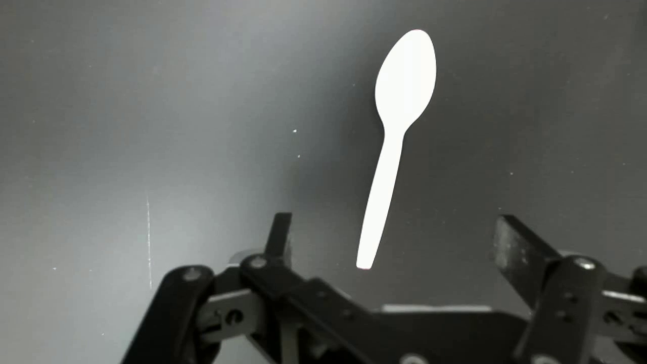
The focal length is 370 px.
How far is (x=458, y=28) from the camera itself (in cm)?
20.4

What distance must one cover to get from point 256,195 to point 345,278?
8.1 centimetres

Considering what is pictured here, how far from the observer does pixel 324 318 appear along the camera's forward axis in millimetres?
84

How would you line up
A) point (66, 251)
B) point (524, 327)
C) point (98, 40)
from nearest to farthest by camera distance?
point (524, 327) < point (98, 40) < point (66, 251)

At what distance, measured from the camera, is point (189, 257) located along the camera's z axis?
0.787 feet

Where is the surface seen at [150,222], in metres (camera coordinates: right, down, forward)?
(-0.109, 0.024, 0.232)

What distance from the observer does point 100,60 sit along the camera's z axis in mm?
203

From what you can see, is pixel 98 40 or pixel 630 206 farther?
pixel 630 206

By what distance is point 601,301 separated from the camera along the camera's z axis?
0.302 feet

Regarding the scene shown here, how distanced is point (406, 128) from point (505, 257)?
9.3 centimetres

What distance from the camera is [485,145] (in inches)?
8.83

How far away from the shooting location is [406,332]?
84mm

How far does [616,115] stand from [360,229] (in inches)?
6.60

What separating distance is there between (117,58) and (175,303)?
16.5cm

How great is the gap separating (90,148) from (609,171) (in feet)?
1.036

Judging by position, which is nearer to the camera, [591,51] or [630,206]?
[591,51]

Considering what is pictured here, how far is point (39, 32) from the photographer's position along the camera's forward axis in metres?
0.198

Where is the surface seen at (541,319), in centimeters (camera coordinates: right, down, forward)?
(4.8, 3.0, 8.3)

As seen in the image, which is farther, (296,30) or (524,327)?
(296,30)

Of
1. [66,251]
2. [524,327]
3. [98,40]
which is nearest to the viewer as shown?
[524,327]

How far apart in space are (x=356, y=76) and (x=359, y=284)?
0.442 feet

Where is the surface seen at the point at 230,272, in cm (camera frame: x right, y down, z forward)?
(-3.0, 2.9, 11.9)

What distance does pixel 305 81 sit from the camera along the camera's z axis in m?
0.210
